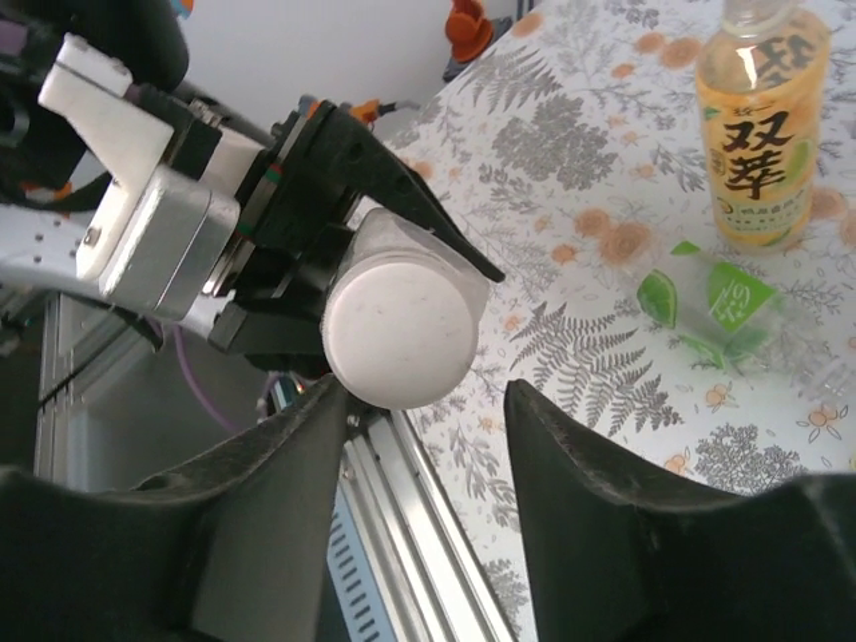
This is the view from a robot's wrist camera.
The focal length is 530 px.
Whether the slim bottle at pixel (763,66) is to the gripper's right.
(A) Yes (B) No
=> A
